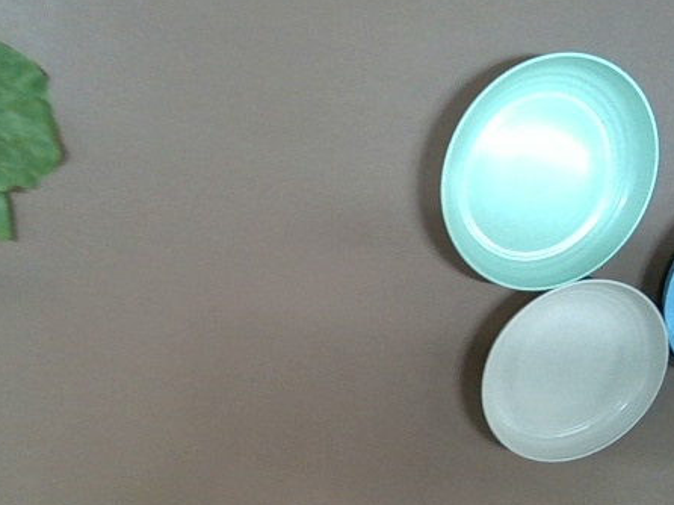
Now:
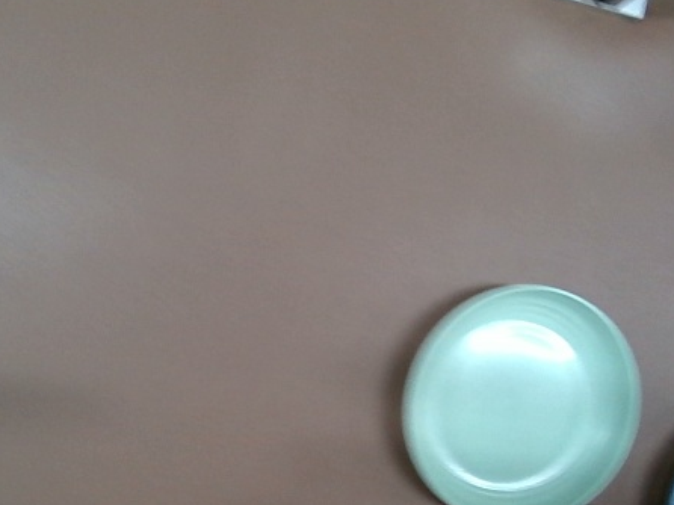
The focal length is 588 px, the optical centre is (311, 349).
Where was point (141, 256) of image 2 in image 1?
[186, 17]
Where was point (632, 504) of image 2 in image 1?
[636, 276]
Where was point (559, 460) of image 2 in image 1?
[577, 233]
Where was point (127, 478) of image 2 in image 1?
[182, 246]
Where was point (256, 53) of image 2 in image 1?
out of view
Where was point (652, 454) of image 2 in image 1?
[661, 230]
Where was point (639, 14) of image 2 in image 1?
out of view
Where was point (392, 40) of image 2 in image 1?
out of view
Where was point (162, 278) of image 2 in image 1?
[208, 43]
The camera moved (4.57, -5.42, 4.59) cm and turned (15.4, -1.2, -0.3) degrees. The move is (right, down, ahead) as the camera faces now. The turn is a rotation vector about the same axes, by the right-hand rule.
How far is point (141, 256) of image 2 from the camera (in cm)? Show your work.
Match in image 1: (186, 17)
Lens distortion: small
With the camera's turn undone = (186, 17) rotated by (-15.4, 1.2, 0.3) degrees = (212, 202)
Shift in x = 212 − 141 = 71 px
Pixels from centre = 212 − 311 = -99 px
Depth = (focal length × move right − pixels from centre × move ahead) ÷ shift = (588 × 4.57 − (-99) × 4.59) ÷ 71 = (2687.16 − (-454.41)) ÷ 71 = 3141.57 ÷ 71 = 44.2 cm
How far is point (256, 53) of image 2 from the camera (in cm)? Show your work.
Match in image 1: out of view, so can't triangulate
Depth by eye ≈ 44.1 cm
